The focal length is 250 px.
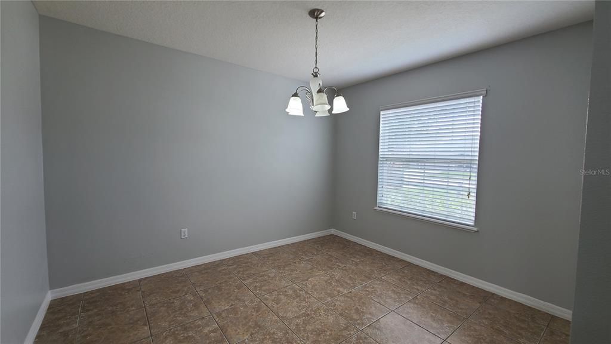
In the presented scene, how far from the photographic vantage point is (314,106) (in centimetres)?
206

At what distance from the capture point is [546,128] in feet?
7.58

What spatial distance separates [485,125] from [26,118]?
4.13 meters

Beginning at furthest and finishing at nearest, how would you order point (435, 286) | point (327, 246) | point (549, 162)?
point (327, 246)
point (435, 286)
point (549, 162)

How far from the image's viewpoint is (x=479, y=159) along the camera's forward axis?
2.72 m

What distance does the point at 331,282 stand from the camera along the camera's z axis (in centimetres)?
278

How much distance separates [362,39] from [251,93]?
1.66m

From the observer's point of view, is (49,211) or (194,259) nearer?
(49,211)

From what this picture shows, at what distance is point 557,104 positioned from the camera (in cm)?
225

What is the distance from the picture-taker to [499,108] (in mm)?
2572

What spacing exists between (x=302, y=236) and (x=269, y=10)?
126 inches

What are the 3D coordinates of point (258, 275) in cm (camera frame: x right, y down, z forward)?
(-55, 120, 291)

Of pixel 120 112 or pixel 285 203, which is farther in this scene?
pixel 285 203

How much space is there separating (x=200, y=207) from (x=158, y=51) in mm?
1865

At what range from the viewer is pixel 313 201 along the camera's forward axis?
14.0 feet

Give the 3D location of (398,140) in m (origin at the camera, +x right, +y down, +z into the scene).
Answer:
(1.31, -0.44, 3.49)

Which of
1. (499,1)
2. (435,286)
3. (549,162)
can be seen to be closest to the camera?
(499,1)

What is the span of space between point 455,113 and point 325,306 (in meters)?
2.55

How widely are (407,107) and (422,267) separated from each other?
2098 mm

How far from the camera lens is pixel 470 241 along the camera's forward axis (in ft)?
9.20

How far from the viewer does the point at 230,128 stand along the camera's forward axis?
333 cm

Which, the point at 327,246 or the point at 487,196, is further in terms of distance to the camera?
the point at 327,246

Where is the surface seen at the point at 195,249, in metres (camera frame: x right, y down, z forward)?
(-1.38, 0.97, 3.13)
